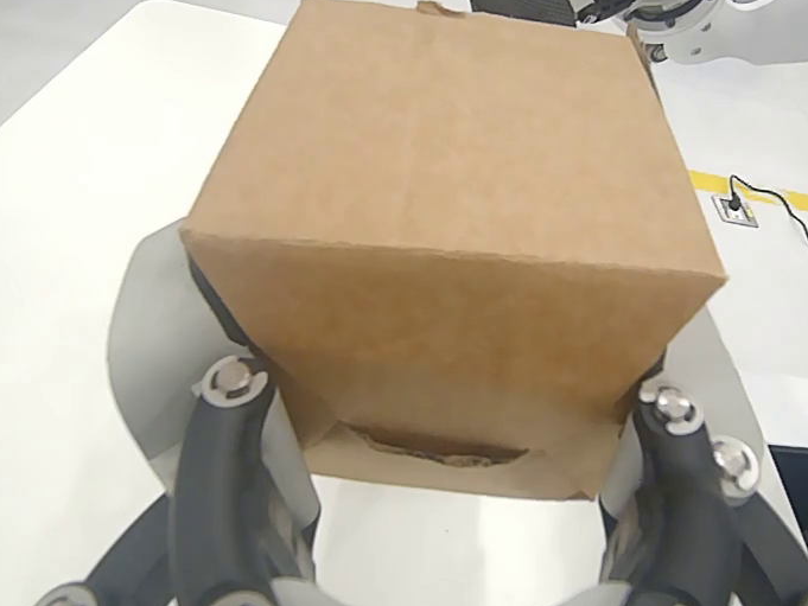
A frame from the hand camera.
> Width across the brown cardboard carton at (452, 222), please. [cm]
7.7 cm
